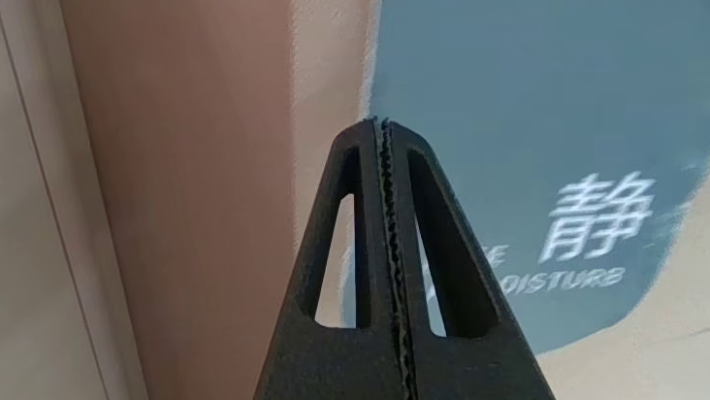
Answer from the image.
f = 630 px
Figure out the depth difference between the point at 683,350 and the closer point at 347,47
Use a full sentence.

The point at 683,350 is more remote from the camera than the point at 347,47 by 6.7 centimeters.

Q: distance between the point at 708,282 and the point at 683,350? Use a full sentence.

The actual distance between the point at 708,282 and the point at 683,350 is close to 3.8 centimeters.

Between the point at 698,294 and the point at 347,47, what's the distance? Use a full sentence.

The distance of the point at 698,294 from the point at 347,47 is about 16.3 centimeters.

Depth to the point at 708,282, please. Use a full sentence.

The z-distance from the camera to the point at 708,282 is 23.9 centimeters.

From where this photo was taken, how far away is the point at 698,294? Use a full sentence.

The point at 698,294 lies at roughly 24.4 centimeters from the camera.

